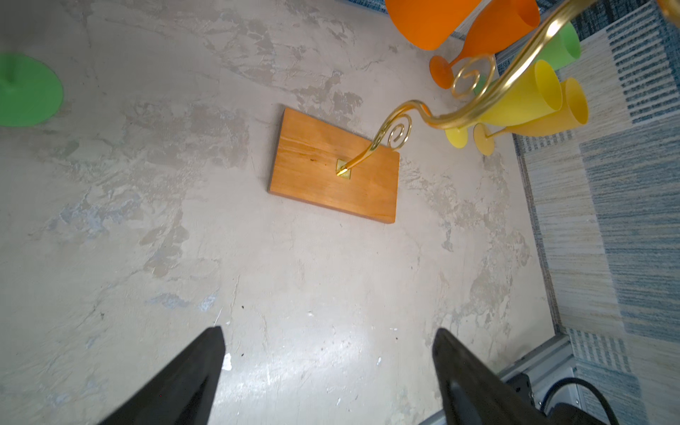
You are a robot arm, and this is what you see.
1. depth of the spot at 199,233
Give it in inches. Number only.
11.6
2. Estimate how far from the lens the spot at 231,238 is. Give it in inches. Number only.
12.2
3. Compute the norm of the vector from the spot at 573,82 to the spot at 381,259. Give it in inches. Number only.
18.3
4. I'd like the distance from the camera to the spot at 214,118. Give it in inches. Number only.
12.8
